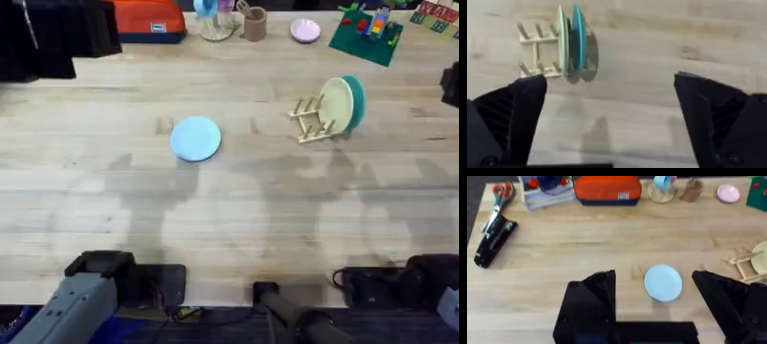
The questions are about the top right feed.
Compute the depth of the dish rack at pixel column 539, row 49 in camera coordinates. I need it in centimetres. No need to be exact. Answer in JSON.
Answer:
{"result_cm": 50}
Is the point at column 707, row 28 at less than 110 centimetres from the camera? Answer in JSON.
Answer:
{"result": true}
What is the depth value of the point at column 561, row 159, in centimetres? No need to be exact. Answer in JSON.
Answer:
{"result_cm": 46}
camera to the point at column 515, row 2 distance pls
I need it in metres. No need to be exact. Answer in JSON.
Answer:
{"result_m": 0.52}
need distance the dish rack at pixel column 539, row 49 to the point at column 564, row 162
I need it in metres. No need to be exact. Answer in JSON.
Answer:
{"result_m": 0.20}
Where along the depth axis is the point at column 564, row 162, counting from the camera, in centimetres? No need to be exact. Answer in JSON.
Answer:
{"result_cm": 46}
